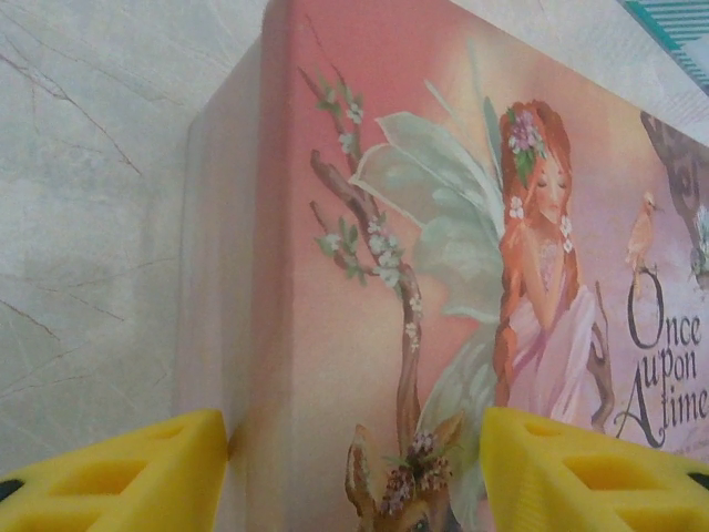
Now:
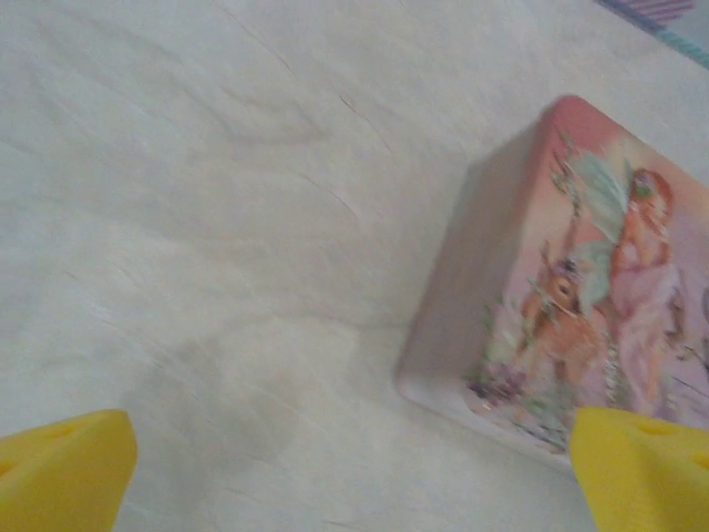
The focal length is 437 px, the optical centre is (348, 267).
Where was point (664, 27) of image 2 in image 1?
out of view
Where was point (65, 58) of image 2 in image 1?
out of view
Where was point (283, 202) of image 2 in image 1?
out of view
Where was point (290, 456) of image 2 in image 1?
out of view
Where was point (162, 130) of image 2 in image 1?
out of view
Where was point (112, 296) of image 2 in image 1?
out of view
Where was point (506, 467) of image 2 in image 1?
out of view
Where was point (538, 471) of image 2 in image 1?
out of view
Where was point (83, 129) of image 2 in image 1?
out of view
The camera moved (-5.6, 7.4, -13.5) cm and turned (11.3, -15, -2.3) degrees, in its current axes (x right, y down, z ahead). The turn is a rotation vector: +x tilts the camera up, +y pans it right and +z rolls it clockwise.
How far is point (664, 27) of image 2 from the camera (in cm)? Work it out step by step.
In image 1: out of view, so can't triangulate
Depth: about 43.9 cm
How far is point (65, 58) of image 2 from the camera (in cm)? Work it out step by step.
In image 1: out of view, so can't triangulate
Depth: about 23.4 cm
